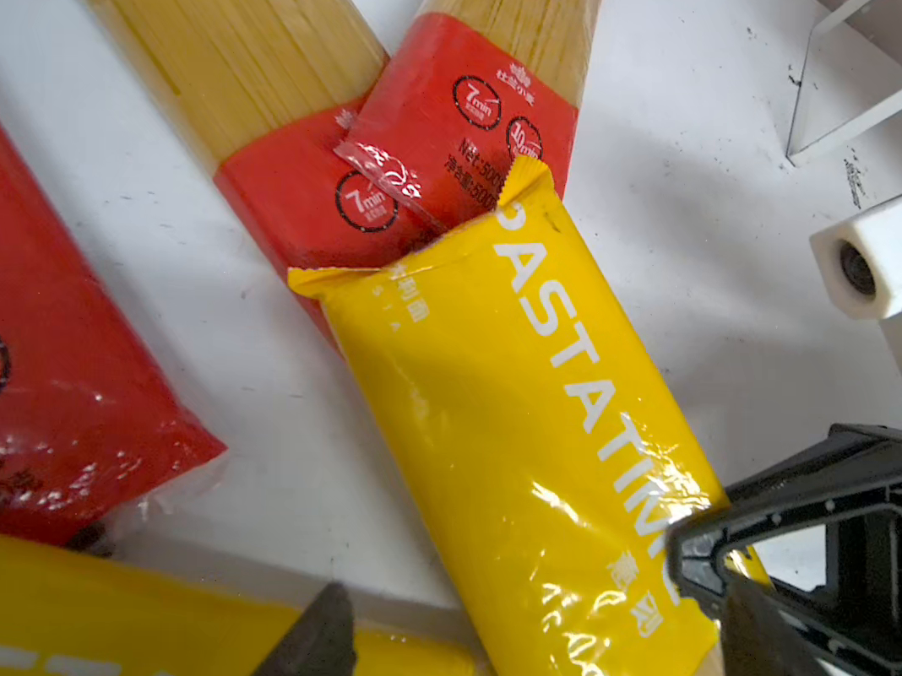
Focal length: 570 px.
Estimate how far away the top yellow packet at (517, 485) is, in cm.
16.9
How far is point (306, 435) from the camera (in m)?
0.180
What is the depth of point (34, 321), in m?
0.135
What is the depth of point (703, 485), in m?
0.179
